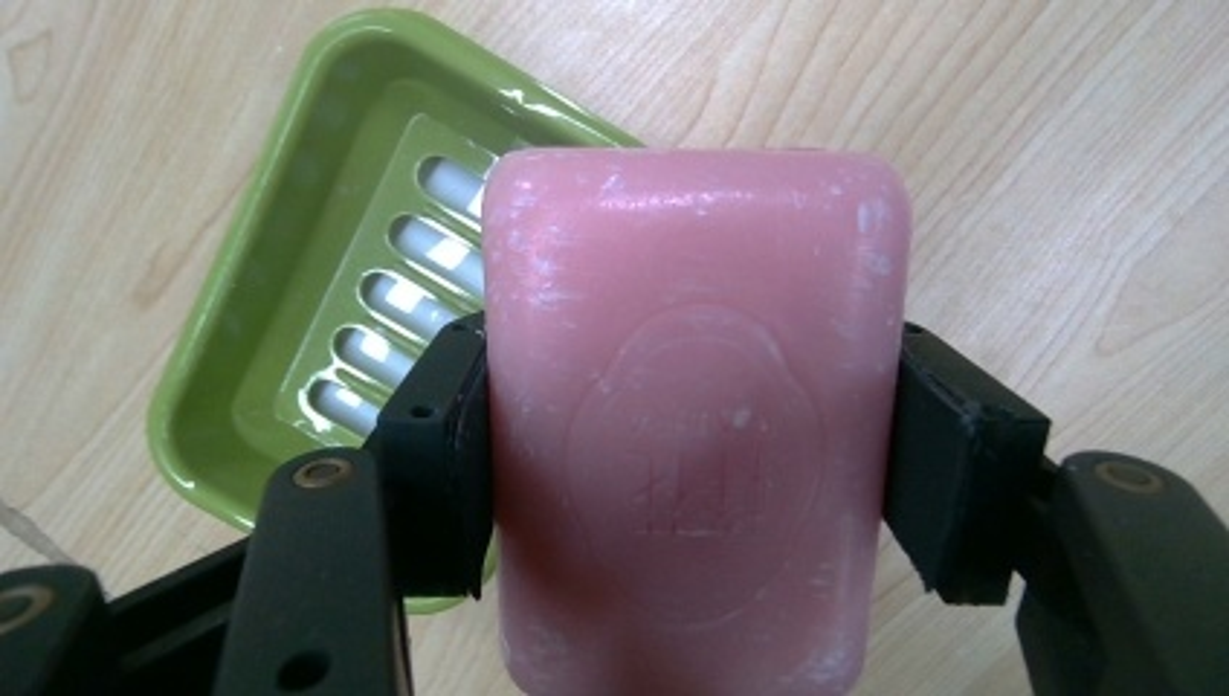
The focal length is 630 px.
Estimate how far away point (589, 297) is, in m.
0.072
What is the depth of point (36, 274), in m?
0.185
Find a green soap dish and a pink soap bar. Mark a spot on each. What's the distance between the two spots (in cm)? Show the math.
Green soap dish: pixel (346, 268), depth ≈ 17.1 cm
Pink soap bar: pixel (697, 268), depth ≈ 7.1 cm
Difference in the image plane ≈ 8.3 cm
Depth difference = 17.1 − 7.1 = 10.0 cm
Distance = √(difference in the image plane² + depth difference²) = √(8.3² + 10.0²) = 13.0 cm
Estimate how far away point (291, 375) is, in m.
0.177
